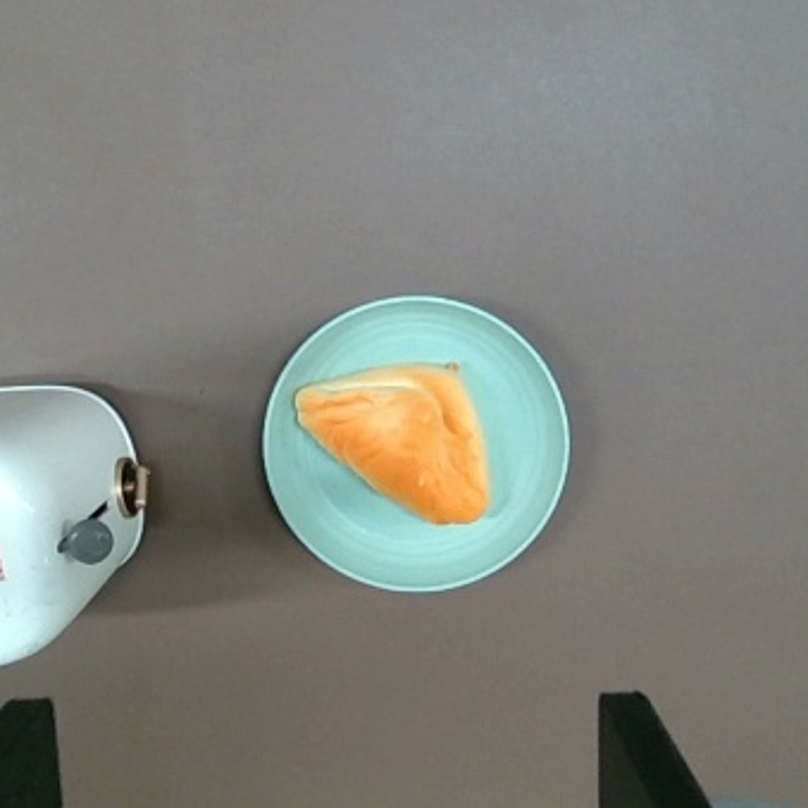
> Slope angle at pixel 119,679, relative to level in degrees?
0
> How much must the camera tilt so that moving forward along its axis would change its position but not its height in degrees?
78
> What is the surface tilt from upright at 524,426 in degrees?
83
